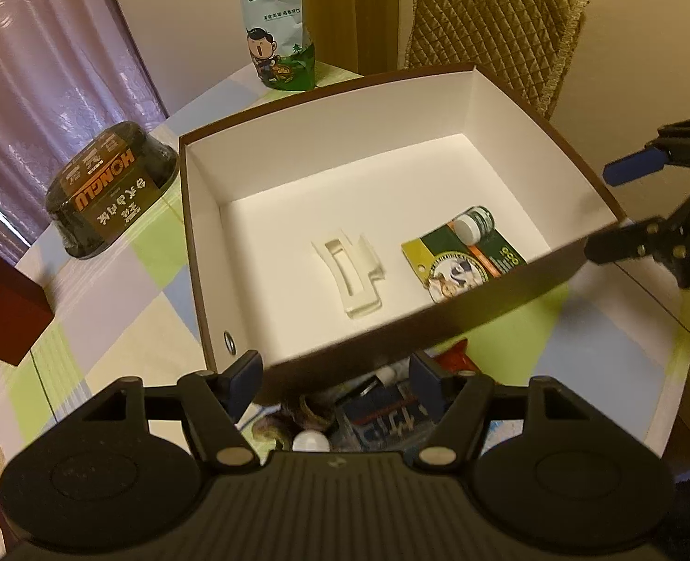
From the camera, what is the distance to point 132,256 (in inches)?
14.60

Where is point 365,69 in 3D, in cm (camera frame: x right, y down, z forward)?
(6.1, -59.9, 85.5)

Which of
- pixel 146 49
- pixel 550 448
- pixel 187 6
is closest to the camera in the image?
pixel 550 448

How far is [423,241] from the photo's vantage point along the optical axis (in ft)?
1.14

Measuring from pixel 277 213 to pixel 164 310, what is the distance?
0.548ft

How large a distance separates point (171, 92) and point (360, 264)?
119.1 centimetres

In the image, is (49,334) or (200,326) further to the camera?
(49,334)

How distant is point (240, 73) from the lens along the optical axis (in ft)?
1.76

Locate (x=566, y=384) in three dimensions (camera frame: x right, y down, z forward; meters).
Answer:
(0.215, 0.101, 0.276)

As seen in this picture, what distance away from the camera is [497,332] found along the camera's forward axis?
30.7cm

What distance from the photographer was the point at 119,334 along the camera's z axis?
326 millimetres

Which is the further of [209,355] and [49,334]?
[49,334]

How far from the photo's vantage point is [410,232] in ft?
1.19

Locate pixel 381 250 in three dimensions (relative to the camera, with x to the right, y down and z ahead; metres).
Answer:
(0.038, -0.031, 0.354)

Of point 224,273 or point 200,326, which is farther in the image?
point 224,273

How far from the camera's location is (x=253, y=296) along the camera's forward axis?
0.34m

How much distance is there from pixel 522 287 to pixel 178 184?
42.5cm

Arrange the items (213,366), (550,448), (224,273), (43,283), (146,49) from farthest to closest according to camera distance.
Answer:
(146,49) > (43,283) > (224,273) > (213,366) > (550,448)

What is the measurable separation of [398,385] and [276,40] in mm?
467

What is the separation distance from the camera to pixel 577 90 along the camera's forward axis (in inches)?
24.41

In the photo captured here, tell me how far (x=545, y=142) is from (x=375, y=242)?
0.686 ft

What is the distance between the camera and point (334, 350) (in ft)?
0.66
